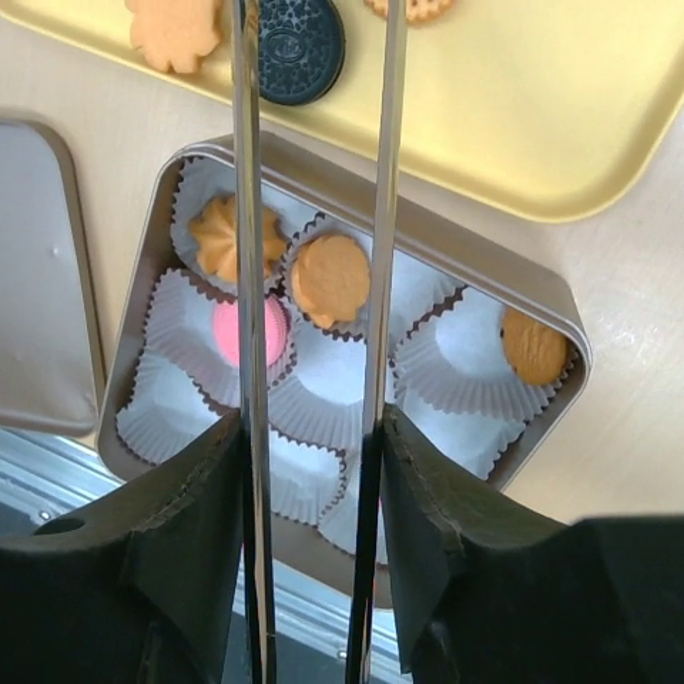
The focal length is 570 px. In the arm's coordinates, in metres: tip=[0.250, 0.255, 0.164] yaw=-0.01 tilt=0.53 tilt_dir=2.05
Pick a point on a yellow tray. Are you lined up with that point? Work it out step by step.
Yellow tray: at (542, 103)
Where the gripper would land: (397, 280)
Offset right in the image ≈ 0.055 m
Offset up in the image ≈ 0.078 m
Image right, in the arm's axes = (cos(yaw), sin(yaw)) = (cos(-0.01), sin(-0.01)) = (1.000, -0.010)
Image up, in the arm's axes = (-sin(yaw), cos(yaw)) = (0.010, 1.000)
Move = offset right × image right + offset up × image up = 0.055 × (1.000, -0.010) + 0.078 × (0.010, 1.000) = (0.056, 0.077) m
Goal = tip + move = (0.250, 0.255) + (0.056, 0.077) = (0.306, 0.332) m
Length of the move = √(0.056² + 0.077²) = 0.095 m
Lined up (within 0.02 m)? 0.095 ≥ 0.02, so no
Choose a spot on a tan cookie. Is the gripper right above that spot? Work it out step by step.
Tan cookie: at (536, 349)
Where the gripper would land: (397, 280)
Offset right in the image ≈ 0.063 m
Offset up in the image ≈ -0.017 m
Image right, in the arm's axes = (cos(yaw), sin(yaw)) = (cos(-0.01), sin(-0.01)) = (1.000, -0.010)
Image up, in the arm's axes = (-sin(yaw), cos(yaw)) = (0.010, 1.000)
Move = offset right × image right + offset up × image up = 0.063 × (1.000, -0.010) + (-0.017) × (0.010, 1.000) = (0.063, -0.018) m
Goal = tip + move = (0.250, 0.255) + (0.063, -0.018) = (0.313, 0.237) m
Length of the move = √(0.063² + (-0.018)²) = 0.066 m
Lined up (within 0.02 m)? 0.066 ≥ 0.02, so no
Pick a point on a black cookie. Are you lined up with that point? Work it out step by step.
Black cookie: at (301, 32)
Where the gripper would land: (397, 280)
Offset right in the image ≈ -0.040 m
Offset up in the image ≈ 0.104 m
Image right, in the arm's axes = (cos(yaw), sin(yaw)) = (cos(-0.01), sin(-0.01)) = (1.000, -0.010)
Image up, in the arm's axes = (-sin(yaw), cos(yaw)) = (0.010, 1.000)
Move = offset right × image right + offset up × image up = -0.040 × (1.000, -0.010) + 0.104 × (0.010, 1.000) = (-0.039, 0.104) m
Goal = tip + move = (0.250, 0.255) + (-0.039, 0.104) = (0.211, 0.359) m
Length of the move = √((-0.039)² + 0.104²) = 0.111 m
Lined up (within 0.02 m)? 0.111 ≥ 0.02, so no
